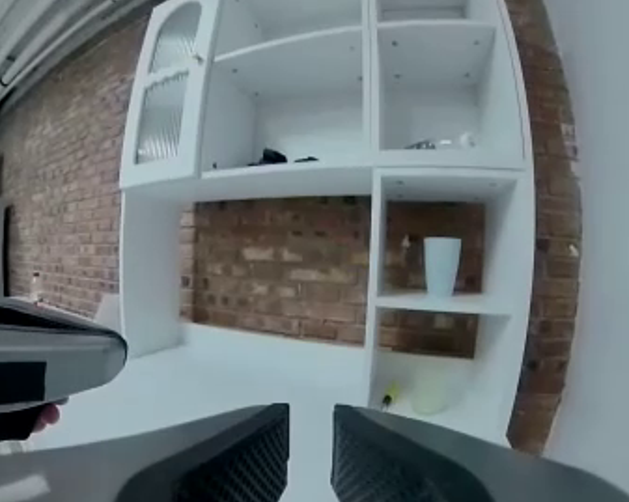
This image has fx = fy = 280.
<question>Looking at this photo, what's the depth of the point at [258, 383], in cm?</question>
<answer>It's 68.4 centimeters away.</answer>
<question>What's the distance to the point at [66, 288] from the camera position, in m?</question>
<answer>1.316 meters from the camera.</answer>
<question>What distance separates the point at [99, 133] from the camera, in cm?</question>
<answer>It's 124.5 centimeters away.</answer>
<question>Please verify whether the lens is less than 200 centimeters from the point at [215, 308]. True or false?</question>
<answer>true</answer>
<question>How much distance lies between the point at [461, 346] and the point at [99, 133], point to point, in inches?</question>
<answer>It's about 74.3 inches.</answer>
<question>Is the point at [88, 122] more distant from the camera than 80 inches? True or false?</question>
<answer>false</answer>
